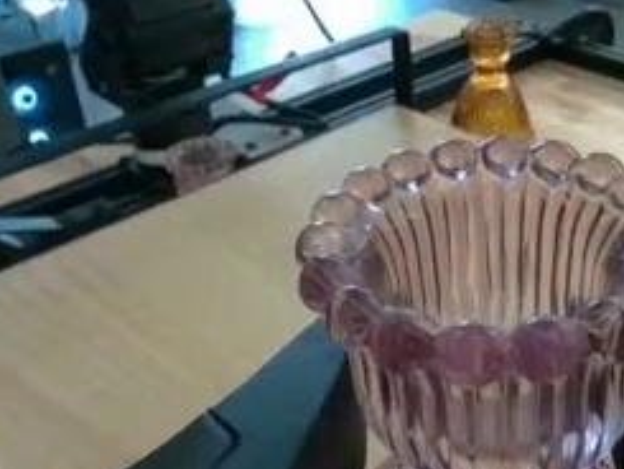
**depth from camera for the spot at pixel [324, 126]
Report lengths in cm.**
Around 60.9 cm.

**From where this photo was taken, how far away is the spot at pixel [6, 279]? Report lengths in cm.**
Close to 26.1 cm.

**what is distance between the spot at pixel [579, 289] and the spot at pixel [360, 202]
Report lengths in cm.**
approx 2.9 cm

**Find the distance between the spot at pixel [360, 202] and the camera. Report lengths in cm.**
The camera is 10.0 cm from the spot at pixel [360, 202].

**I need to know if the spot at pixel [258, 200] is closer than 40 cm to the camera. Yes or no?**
yes

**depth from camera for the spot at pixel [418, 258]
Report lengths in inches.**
4.1 in or so.

